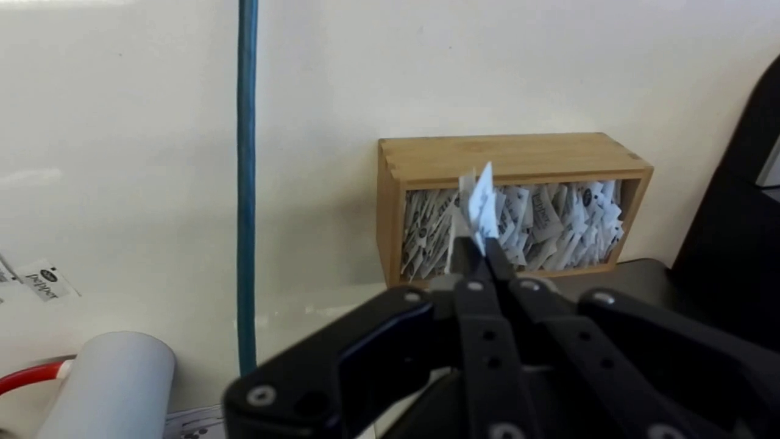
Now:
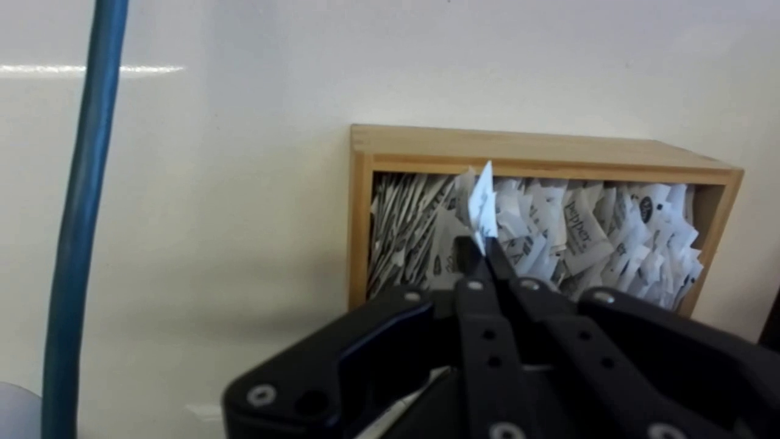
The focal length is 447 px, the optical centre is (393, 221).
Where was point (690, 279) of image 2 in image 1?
[615, 239]
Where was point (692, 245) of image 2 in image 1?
[618, 218]
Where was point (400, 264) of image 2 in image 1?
[423, 246]
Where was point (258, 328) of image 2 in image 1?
[312, 282]
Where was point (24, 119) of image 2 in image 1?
[141, 153]
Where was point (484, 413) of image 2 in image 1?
on the gripper
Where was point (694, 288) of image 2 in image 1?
[619, 243]
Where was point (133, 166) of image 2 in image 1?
[221, 180]
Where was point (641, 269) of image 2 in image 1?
[582, 238]
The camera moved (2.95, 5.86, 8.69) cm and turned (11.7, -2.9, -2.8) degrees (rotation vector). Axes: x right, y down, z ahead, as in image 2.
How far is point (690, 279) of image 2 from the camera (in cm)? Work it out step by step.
Same point in image 1: (615, 239)
Lens distortion: small
Corrected for the turn = (615, 239) rotated by (-11.7, 2.9, 2.8) degrees = (648, 347)
Shift in y = 347 − 279 = 68 px
Pixels from centre = 347 − 221 = 126 px
Depth = (focal length × move down − pixels from centre × move ahead) ÷ shift = (447 × 5.86 − 126 × 8.69) ÷ 68 = (2619.42 − 1094.94) ÷ 68 = 1524.48 ÷ 68 = 22.4 cm
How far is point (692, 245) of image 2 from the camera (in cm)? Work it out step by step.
Same point in image 1: (618, 218)
Lens distortion: small
Corrected for the turn = (618, 218) rotated by (-11.7, 2.9, 2.8) degrees = (650, 324)
Shift in y = 324 − 245 = 79 px
Pixels from centre = 324 − 221 = 103 px
Depth = (focal length × move down − pixels from centre × move ahead) ÷ shift = (447 × 5.86 − 103 × 8.69) ÷ 79 = (2619.42 − 895.07) ÷ 79 = 1724.35 ÷ 79 = 21.8 cm
